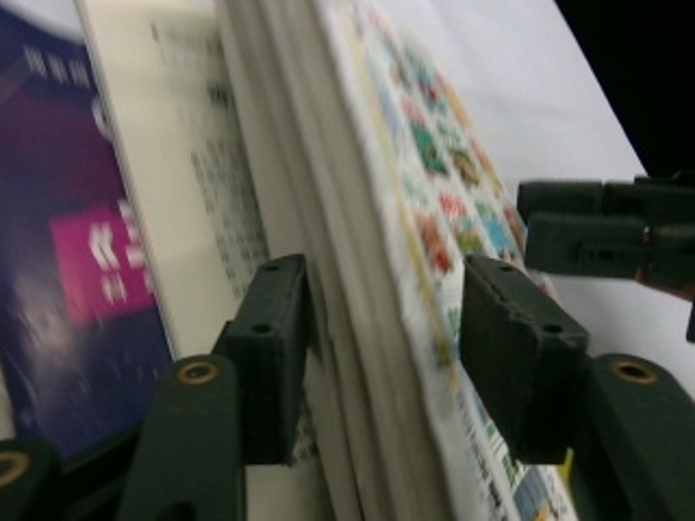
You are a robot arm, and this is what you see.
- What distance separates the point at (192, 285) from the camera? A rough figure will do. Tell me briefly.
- 12 centimeters or so.
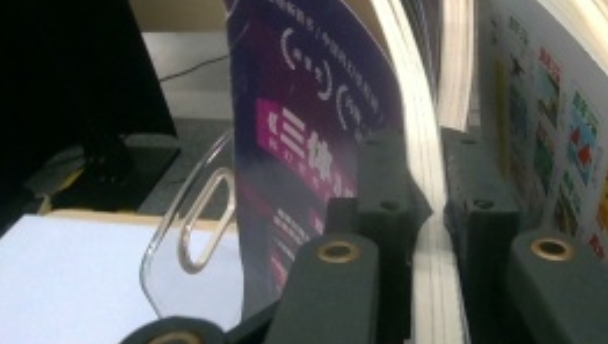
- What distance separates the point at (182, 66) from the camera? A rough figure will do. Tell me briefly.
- 234 centimeters or so.
